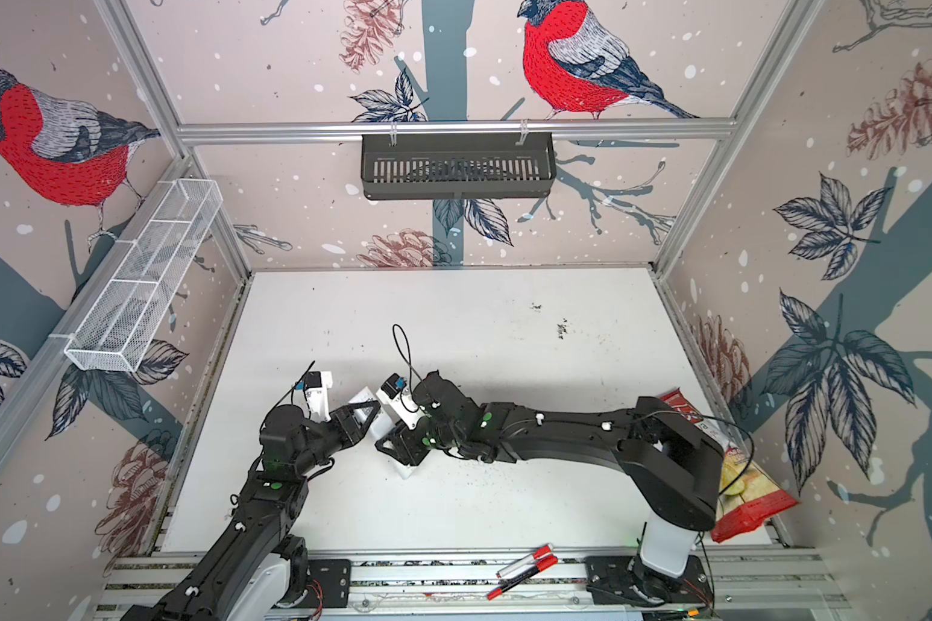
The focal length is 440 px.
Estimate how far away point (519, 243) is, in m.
1.24
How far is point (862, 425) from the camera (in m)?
0.67
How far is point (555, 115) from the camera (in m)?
0.97
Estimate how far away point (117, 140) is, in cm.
82.2
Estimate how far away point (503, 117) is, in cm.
98.5
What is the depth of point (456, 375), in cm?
102.0
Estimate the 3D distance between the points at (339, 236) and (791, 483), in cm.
113.1
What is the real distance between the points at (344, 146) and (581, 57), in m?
0.54
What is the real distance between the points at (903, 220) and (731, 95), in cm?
45.1
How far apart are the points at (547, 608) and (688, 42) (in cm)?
106.5
